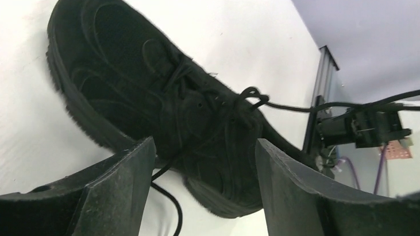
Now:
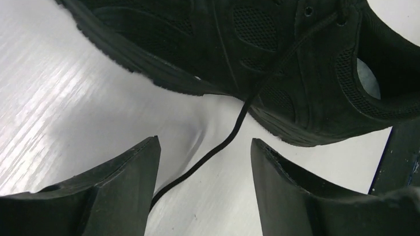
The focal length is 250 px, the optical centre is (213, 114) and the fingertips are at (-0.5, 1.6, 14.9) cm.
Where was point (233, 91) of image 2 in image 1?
[180, 167]
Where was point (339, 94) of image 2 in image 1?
[250, 172]
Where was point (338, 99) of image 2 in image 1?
[250, 176]
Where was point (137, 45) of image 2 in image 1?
[116, 127]
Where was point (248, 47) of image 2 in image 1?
[195, 137]
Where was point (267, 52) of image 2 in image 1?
[207, 142]
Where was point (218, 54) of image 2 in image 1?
[175, 140]
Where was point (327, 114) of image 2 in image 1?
[244, 187]
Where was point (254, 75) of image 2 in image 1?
[197, 156]
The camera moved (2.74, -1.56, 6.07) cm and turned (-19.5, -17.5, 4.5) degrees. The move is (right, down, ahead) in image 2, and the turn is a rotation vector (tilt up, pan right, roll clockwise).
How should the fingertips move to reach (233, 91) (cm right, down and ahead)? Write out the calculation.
Same point in image 1: (180, 167)
Lens distortion: small
With the camera's turn undone = (180, 167) rotated by (19.5, 17.5, -4.5) degrees = (258, 80)
Disparity in x = 258 - 233 = 25 px
Pixels from centre = 258 - 213 = 45 px
Depth = (focal length * move right - pixels from centre * move ahead) / disparity = (250 * 2.74 - 45 * 6.07) / 25 = (685 - 273.15) / 25 = 411.85 / 25 = 16.5 cm
Right of the camera = (x - centre x) * depth / focal length = (233 - 213) * 16.5 / 250 = 1.3 cm
Down from the camera = (y - centre y) * depth / focal length = (91 - 114) * 16.5 / 250 = -1.5 cm
From the fingertips = (right, down, depth) - fingertips = (1.3, -1.5, 16.5) - (-0.5, 1.6, 14.9) = (1.8, -3.1, 1.6) cm
Between the fingers? no
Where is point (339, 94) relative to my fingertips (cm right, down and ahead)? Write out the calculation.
Same point in image 1: (250, 172)
Lens distortion: small
With the camera's turn undone = (250, 172) rotated by (19.5, 17.5, -4.5) degrees = (335, 80)
Disparity in y = 80 - 94 = -14 px
Pixels from centre = 80 - 114 = -34 px
Depth = (focal length * move down - pixels from centre * move ahead) / disparity = (250 * (-1.56) - (-34) * 6.07) / (-14) = (-390 - (-206.38)) / (-14) = -183.62 / (-14) = 13.1 cm
Right of the camera = (x - centre x) * depth / focal length = (339 - 213) * 13.1 / 250 = 6.6 cm
Down from the camera = (y - centre y) * depth / focal length = (94 - 114) * 13.1 / 250 = -1.0 cm
From the fingertips = (right, down, depth) - fingertips = (6.6, -1.0, 13.1) - (-0.5, 1.6, 14.9) = (7.1, -2.6, -1.8) cm
Between the fingers? no
